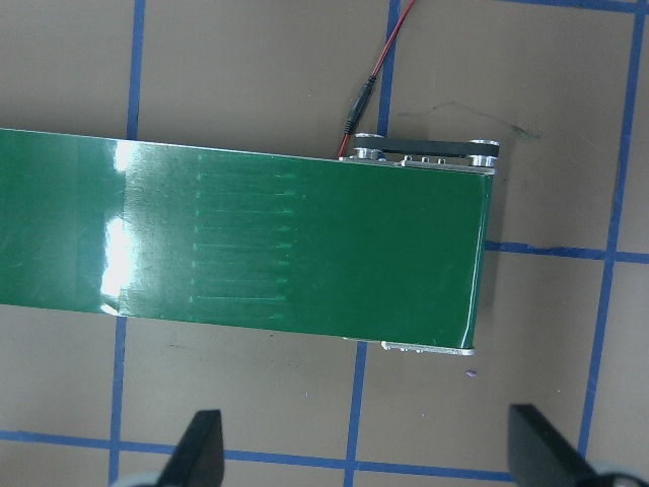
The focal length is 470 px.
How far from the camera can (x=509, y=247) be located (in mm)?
466

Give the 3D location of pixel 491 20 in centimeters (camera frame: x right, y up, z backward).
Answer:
(15.5, 21.1, -44.5)

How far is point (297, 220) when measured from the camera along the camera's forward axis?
0.40 meters

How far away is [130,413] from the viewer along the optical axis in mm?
483

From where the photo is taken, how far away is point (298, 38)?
0.45 m

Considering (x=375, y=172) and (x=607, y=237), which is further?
(x=607, y=237)

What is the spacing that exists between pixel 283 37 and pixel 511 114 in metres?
0.23

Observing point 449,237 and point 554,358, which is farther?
point 554,358

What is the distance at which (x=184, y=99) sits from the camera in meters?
0.45

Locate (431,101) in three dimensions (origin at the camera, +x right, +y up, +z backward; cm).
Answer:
(9.9, 13.6, -45.2)

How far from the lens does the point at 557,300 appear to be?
0.47 metres

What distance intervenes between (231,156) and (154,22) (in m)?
0.17

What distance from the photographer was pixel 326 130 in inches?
17.90

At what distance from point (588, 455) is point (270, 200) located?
421 mm

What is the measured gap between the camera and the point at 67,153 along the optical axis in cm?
39.1

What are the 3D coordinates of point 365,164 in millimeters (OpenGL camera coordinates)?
(31, 65, -390)

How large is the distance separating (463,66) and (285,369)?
1.137ft

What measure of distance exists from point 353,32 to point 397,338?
28.7 cm

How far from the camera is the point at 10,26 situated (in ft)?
1.46

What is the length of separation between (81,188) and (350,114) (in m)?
0.25
